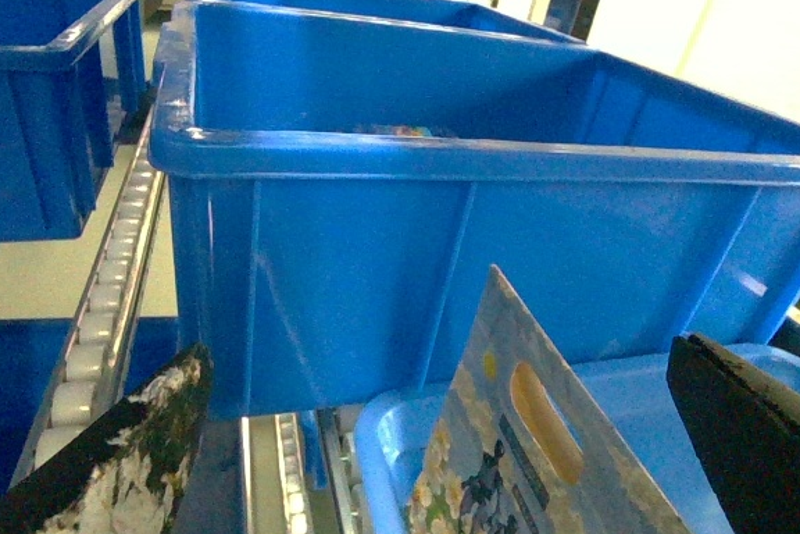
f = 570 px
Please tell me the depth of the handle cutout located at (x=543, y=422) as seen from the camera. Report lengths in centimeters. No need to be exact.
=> 18 cm, roughly.
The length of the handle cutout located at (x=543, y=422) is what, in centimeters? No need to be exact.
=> It measures roughly 4 cm.
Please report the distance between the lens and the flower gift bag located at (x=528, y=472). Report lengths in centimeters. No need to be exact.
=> The camera is 19 cm from the flower gift bag located at (x=528, y=472).
